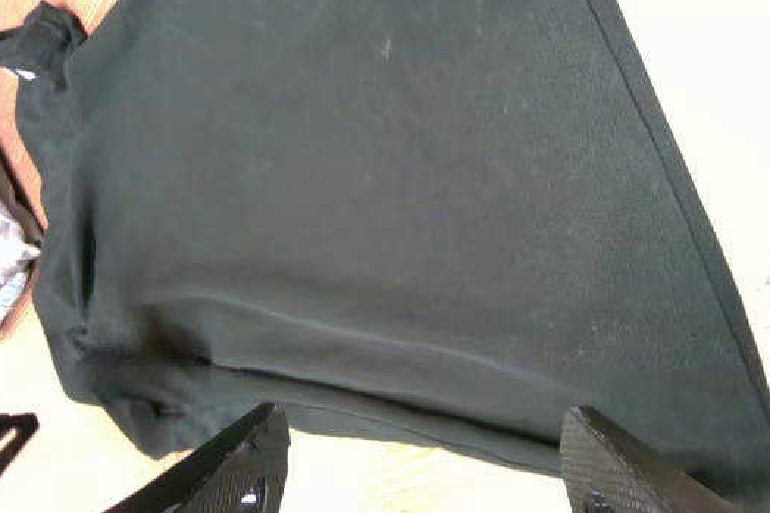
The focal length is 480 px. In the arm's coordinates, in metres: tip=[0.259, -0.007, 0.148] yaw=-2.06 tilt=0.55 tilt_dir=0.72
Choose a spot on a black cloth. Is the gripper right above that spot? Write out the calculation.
Black cloth: pixel (379, 237)
Where the gripper would land: (589, 260)
Error right in the picture ≈ -0.123 m
Error up in the picture ≈ -0.002 m
Picture right, in the arm's axes = (cos(yaw), sin(yaw)) = (cos(-2.06), sin(-2.06)) = (-0.470, -0.883)
Picture up, in the arm's axes = (-sin(yaw), cos(yaw)) = (0.883, -0.470)
Move = error right × picture right + error up × picture up = -0.123 × (-0.470, -0.883) + (-0.002) × (0.883, -0.470) = (0.056, 0.110) m
Target = tip + move = (0.259, -0.007) + (0.056, 0.110) = (0.315, 0.103) m
Distance to move = √(0.056² + 0.110²) = 0.123 m
Lined up (within 0.02 m)? 0.123 ≥ 0.02, so no
